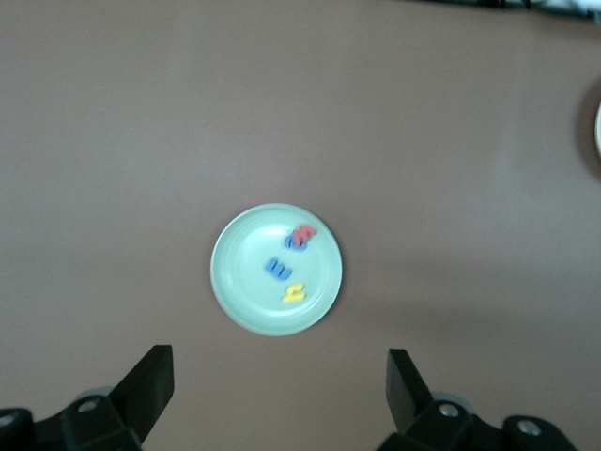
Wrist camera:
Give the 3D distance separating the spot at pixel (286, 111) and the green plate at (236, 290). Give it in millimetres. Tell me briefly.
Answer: distance from the spot at pixel (286, 111) to the green plate at (236, 290) is roughly 292 mm
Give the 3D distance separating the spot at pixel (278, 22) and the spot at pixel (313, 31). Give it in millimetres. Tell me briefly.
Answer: distance from the spot at pixel (278, 22) to the spot at pixel (313, 31) is roughly 56 mm
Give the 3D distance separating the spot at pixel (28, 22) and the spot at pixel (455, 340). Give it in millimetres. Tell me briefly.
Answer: distance from the spot at pixel (28, 22) to the spot at pixel (455, 340) is roughly 851 mm
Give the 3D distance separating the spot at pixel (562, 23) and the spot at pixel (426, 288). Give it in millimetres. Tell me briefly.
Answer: distance from the spot at pixel (562, 23) to the spot at pixel (426, 288) is roughly 444 mm
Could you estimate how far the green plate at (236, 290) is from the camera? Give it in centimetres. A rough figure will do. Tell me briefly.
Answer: Seen from the camera, the green plate at (236, 290) lies at a depth of 57 cm.
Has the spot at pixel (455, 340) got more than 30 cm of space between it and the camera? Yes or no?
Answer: yes
